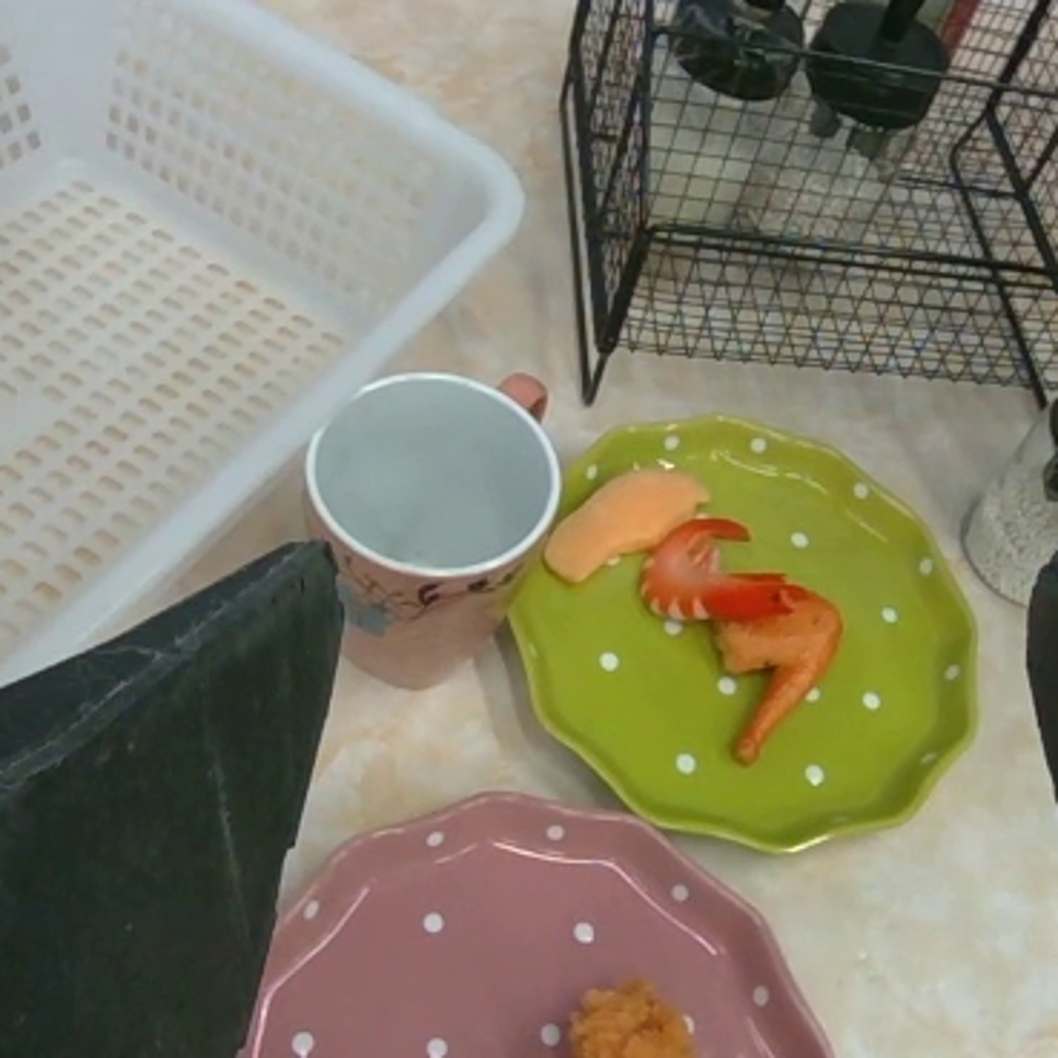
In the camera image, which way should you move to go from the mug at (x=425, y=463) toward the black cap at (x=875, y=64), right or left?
right
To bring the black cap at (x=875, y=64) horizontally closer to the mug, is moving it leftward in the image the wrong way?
no
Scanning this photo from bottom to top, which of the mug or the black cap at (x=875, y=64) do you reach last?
the black cap
